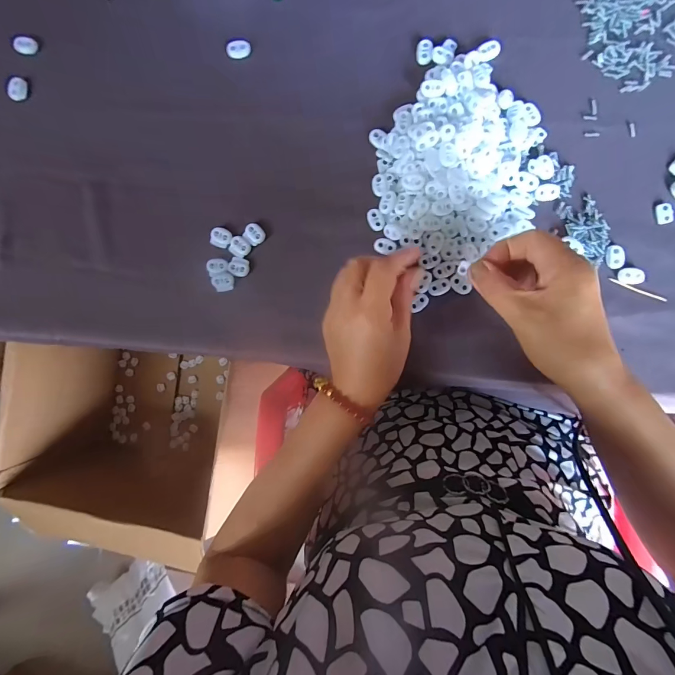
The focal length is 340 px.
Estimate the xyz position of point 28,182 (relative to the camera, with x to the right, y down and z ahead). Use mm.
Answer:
(-344, -173, 384)

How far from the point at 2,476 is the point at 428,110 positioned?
92.9cm

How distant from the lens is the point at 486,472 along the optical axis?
338 mm

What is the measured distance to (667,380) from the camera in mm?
345

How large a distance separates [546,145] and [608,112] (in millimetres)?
67

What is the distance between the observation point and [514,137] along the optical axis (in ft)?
1.099

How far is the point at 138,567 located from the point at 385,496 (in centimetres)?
85.3

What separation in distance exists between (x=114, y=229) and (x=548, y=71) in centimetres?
47.8

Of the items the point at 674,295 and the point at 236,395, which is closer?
the point at 674,295

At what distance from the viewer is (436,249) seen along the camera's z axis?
347 millimetres

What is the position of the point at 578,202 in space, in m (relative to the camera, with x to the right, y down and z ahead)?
(0.240, -0.134, 0.342)

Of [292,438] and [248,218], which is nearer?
[292,438]

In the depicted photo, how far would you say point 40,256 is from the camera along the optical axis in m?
0.392

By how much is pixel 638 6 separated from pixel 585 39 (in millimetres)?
54

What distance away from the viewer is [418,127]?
0.328 meters

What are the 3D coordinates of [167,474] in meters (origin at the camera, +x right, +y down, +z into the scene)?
(-0.451, 0.363, 0.915)

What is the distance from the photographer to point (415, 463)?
0.343 metres

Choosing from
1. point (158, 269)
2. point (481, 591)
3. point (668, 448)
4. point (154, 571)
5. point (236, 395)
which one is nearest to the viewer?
point (481, 591)

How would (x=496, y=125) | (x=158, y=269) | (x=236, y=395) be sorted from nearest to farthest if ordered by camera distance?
(x=496, y=125), (x=158, y=269), (x=236, y=395)

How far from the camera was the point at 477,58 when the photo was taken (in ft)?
1.119

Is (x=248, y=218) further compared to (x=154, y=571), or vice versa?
(x=154, y=571)

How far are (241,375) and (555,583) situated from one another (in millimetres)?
524

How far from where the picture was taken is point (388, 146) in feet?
1.122
